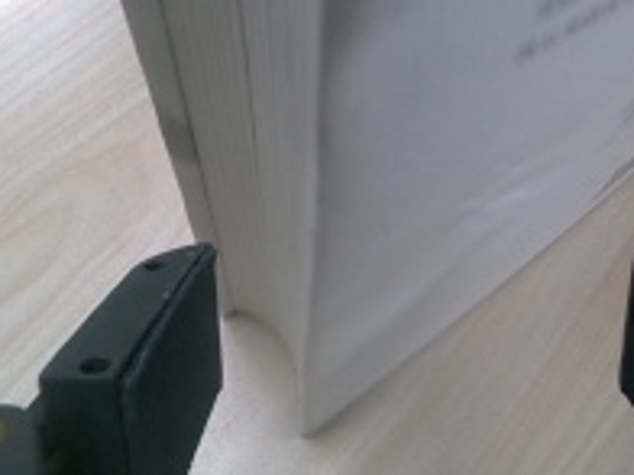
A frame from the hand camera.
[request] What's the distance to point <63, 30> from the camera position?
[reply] Depth: 10.1 in.
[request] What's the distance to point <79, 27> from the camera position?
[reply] Depth: 10.1 in.
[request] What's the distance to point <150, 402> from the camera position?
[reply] Depth: 3.1 in.
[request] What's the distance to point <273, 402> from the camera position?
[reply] Depth: 7.7 in.
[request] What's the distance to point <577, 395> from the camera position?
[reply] Depth: 7.8 in.
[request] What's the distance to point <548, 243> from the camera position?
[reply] Depth: 8.5 in.
